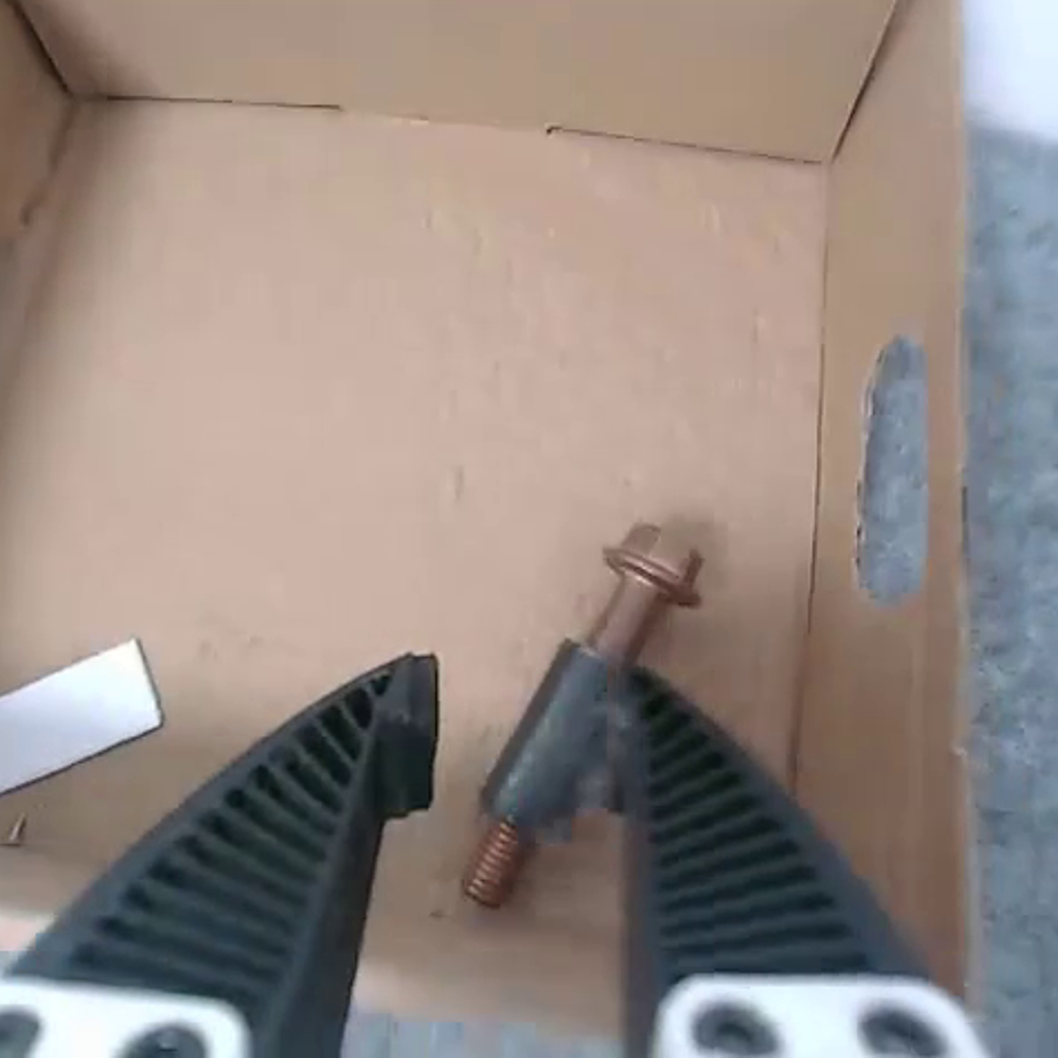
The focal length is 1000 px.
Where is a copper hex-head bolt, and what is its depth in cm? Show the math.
Location: (536, 773)
Endpoints: (462, 880), (675, 537)
Size in pixels = sqrt((675 - 462)**2 + (880 - 537)**2) = 404 px
True size ~ 7.5 cm
Distance from the camera = focal length * true size / size in pixels = 1000 * 7.5 / 404 = 18.6 cm
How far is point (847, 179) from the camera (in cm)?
21.6
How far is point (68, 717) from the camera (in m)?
0.197
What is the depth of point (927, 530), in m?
0.149
